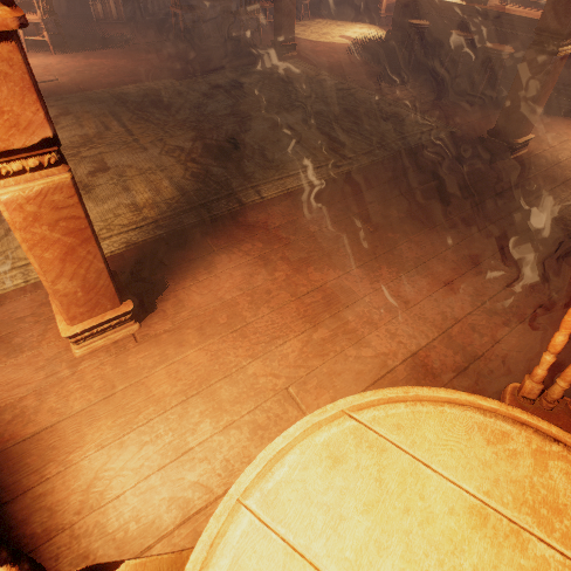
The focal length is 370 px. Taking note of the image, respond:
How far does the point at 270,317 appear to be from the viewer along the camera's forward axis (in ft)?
7.98

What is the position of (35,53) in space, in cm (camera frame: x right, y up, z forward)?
(-426, 398, 612)

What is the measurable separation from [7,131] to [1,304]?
1.51m

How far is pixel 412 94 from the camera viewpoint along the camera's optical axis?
17.6ft

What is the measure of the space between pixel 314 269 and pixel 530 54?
10.3 ft

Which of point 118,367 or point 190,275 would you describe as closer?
point 118,367

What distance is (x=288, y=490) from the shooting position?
3.39 feet

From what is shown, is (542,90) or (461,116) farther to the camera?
(461,116)

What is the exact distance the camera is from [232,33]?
731cm

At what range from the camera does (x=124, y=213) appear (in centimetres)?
307

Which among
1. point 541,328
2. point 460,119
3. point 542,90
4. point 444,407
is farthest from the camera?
point 460,119

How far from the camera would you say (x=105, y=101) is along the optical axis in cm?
468

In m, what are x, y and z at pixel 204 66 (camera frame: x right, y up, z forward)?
(-1.35, 3.67, 5.96)

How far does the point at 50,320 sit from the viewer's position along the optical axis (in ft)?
7.76

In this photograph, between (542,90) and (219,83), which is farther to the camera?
(219,83)

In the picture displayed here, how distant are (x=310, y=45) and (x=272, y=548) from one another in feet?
27.2

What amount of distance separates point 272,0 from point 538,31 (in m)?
6.16

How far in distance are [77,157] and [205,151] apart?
4.12ft

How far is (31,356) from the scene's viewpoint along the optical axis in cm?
219

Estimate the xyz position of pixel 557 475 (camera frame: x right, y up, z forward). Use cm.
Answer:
(75, -52, 107)

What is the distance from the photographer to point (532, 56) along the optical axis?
3.45 metres

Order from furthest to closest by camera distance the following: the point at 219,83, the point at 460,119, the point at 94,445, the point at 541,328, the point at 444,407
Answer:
1. the point at 219,83
2. the point at 460,119
3. the point at 541,328
4. the point at 94,445
5. the point at 444,407

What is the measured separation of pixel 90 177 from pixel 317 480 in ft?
11.2
